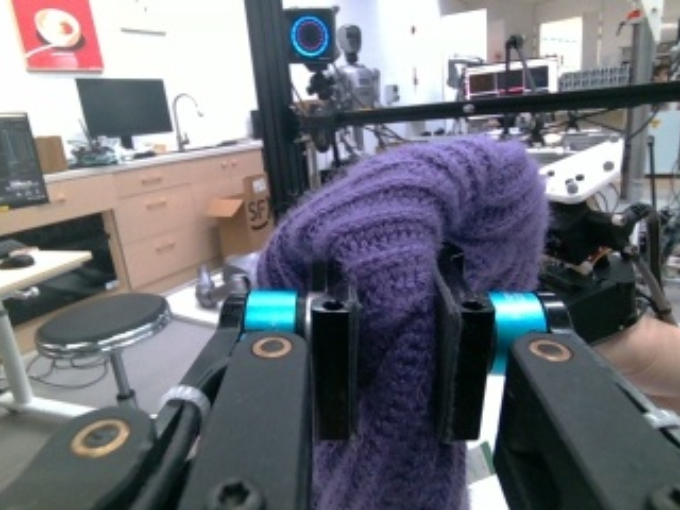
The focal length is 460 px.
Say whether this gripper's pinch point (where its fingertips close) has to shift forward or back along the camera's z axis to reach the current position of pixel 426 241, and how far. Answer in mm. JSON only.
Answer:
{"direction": "back", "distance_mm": 23}

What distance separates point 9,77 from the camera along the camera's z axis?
8.970 feet

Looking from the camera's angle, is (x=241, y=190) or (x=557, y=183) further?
(x=241, y=190)

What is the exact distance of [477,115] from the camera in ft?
3.563

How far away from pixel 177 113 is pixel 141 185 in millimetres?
1015

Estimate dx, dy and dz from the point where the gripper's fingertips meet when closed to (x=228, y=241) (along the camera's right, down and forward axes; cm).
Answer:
(-78.5, -10.4, 309.7)

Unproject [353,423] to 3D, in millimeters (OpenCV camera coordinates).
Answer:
(3, 33, 89)

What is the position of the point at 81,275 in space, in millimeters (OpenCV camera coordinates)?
(-1481, 115, 2630)

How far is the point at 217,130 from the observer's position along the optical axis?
3.885m

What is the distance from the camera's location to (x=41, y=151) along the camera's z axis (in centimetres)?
236.5

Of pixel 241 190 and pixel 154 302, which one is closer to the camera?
pixel 154 302

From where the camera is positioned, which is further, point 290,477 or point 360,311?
point 360,311

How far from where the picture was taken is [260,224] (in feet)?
10.293

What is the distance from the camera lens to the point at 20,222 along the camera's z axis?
7.365 feet

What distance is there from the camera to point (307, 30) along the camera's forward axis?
114.3 cm

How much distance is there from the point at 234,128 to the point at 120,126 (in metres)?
1.079

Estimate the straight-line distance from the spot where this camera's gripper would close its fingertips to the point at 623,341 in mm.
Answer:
204

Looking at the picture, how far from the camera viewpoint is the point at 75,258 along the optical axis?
1506mm

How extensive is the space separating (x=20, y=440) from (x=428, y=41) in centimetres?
477.3

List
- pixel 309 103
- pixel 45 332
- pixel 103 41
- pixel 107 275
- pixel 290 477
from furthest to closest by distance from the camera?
pixel 103 41
pixel 107 275
pixel 309 103
pixel 45 332
pixel 290 477

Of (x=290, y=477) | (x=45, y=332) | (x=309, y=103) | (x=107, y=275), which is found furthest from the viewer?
(x=107, y=275)

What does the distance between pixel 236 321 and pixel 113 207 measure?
9.624 feet

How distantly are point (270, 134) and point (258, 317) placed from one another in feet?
4.553

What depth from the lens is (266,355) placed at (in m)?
0.071

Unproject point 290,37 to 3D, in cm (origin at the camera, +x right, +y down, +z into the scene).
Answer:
(-12.6, -55.0, 115.9)

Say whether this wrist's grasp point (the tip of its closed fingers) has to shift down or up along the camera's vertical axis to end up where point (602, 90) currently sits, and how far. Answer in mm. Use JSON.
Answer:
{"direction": "up", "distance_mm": 338}

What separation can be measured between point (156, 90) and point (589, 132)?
2.859m
